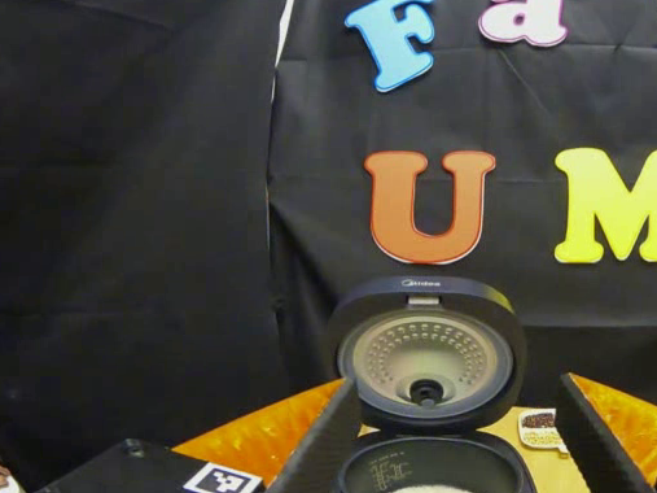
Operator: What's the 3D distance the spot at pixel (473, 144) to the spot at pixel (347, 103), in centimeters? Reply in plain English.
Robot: From the spot at pixel (473, 144) to the spot at pixel (347, 103) it is 36.9 centimeters.
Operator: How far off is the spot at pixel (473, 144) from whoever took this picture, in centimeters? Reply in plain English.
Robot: The spot at pixel (473, 144) sits 91.6 centimeters from the camera.
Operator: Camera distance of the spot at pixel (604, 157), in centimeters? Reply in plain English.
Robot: In camera coordinates, the spot at pixel (604, 157) has a depth of 76.4 centimeters.
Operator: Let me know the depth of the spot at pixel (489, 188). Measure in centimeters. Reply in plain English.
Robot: The spot at pixel (489, 188) sits 90.3 centimeters from the camera.
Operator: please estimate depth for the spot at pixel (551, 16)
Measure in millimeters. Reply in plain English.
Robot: In this image, the depth of the spot at pixel (551, 16) is roughly 774 millimeters.
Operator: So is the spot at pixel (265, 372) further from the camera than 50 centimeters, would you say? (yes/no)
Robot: Yes
